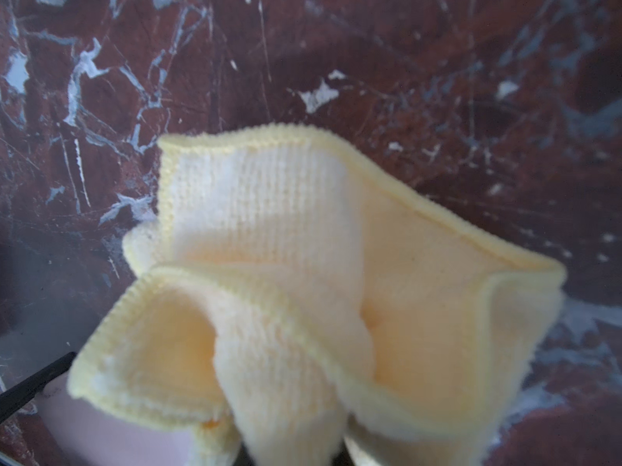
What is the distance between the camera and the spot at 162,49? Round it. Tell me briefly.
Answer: I'd say 10 cm.
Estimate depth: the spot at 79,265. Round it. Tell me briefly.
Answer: I'd estimate 15 cm.
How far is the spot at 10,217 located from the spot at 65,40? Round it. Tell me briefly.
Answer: That's roughly 12 cm.
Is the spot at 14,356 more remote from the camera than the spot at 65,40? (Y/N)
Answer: Y.
